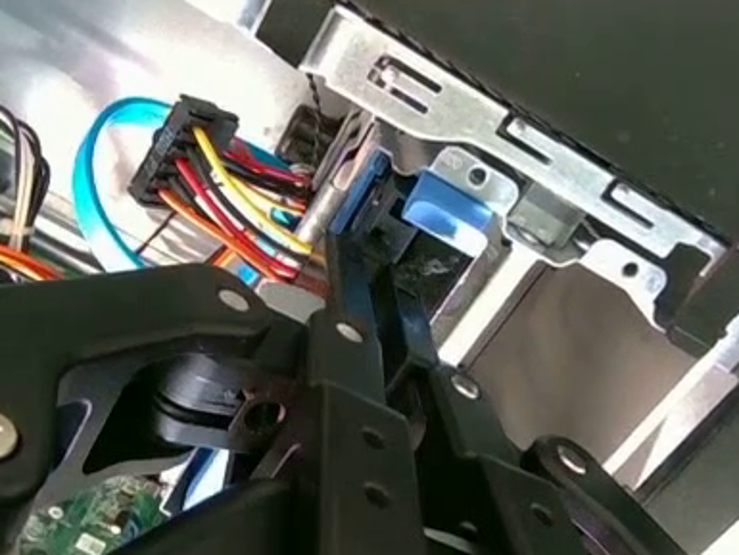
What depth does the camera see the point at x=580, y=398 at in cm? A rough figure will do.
23
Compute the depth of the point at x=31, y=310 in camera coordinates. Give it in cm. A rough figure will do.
9
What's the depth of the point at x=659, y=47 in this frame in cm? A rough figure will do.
13
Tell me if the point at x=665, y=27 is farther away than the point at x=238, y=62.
no
